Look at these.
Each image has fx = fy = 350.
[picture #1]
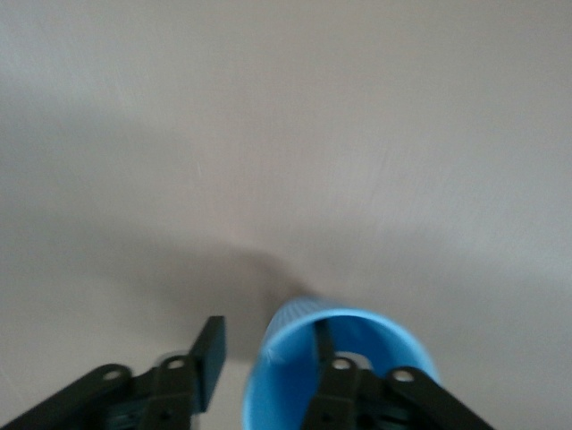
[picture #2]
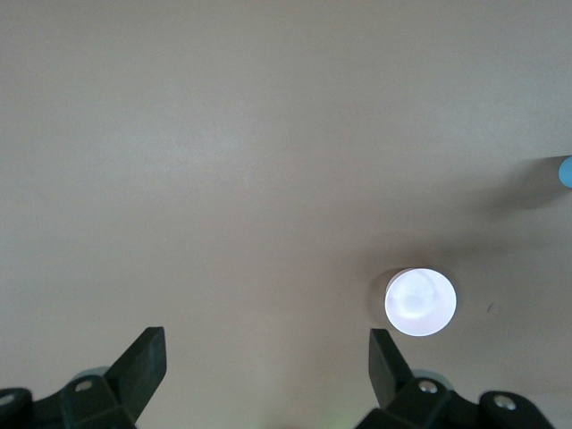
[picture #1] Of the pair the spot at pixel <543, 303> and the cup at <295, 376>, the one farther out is the spot at pixel <543, 303>.
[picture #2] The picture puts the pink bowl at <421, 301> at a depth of 0.624 meters.
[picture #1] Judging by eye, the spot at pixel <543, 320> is 0.253 meters from the camera.
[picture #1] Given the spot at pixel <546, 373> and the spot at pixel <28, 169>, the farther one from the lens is the spot at pixel <546, 373>.
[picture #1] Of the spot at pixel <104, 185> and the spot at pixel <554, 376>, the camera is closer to the spot at pixel <104, 185>.
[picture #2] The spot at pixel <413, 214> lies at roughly 0.599 meters from the camera.
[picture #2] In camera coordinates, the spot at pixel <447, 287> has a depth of 0.604 meters.
